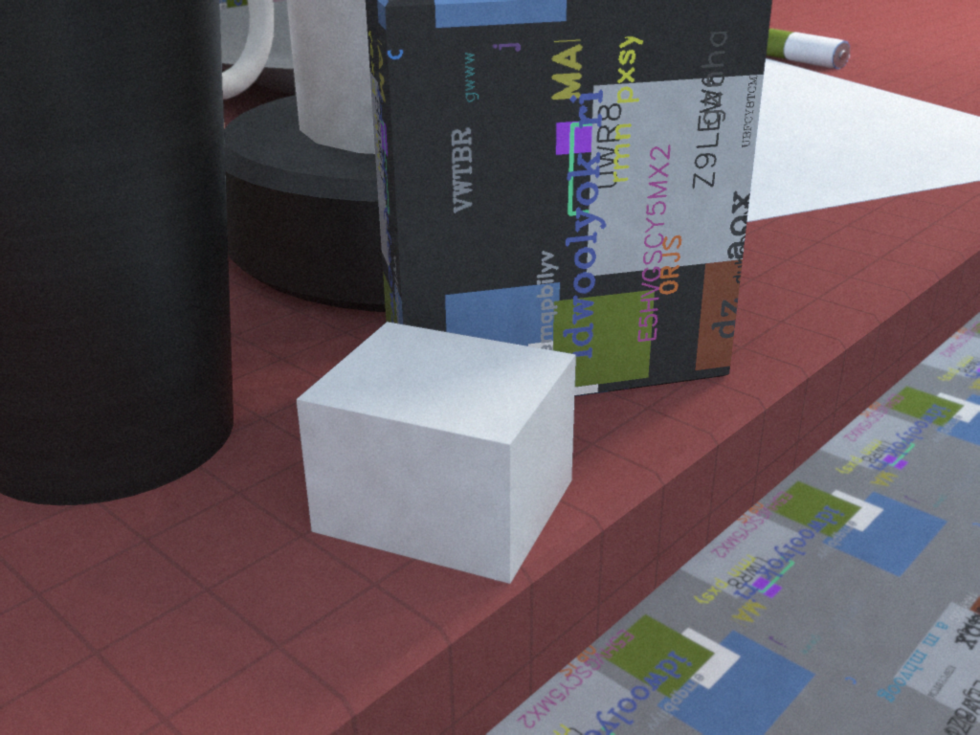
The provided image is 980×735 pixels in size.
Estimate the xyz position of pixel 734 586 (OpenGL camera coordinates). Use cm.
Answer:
(31.9, -28.5, -129.8)

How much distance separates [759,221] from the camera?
0.32m

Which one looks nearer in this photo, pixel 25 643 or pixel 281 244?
pixel 25 643

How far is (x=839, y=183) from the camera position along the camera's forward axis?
0.35 meters

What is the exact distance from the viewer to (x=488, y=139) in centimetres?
18.5

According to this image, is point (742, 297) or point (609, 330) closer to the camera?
point (609, 330)

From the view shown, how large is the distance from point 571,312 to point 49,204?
10.1 cm

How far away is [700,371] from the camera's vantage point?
8.72 inches

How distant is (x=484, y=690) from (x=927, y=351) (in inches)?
7.43

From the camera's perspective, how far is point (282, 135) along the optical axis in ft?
0.91

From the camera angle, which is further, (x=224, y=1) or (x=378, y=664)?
(x=224, y=1)

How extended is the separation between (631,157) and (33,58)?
0.11 m

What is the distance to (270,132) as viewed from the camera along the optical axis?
0.28m

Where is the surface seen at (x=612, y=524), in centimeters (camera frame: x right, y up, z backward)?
(2.2, -2.8, -18.0)

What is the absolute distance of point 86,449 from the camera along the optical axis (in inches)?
6.97

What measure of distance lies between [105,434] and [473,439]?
0.230 ft

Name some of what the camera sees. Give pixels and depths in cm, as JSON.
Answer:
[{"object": "battery", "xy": [808, 49], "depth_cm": 52.5}]

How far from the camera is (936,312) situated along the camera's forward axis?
0.934 feet
